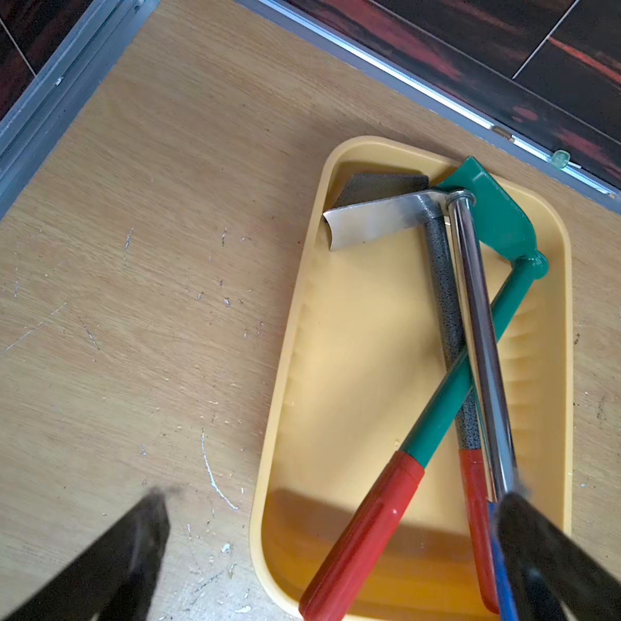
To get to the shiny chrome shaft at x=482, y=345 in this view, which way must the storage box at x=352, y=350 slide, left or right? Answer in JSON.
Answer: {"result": "right"}
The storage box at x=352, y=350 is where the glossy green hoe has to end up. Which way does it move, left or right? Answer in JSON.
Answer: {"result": "left"}
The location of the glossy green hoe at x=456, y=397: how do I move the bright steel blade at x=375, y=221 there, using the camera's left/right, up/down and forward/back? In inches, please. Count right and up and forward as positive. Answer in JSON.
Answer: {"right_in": 2.1, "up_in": -5.6, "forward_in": -2.1}
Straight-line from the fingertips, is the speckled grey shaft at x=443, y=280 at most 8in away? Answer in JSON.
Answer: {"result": false}
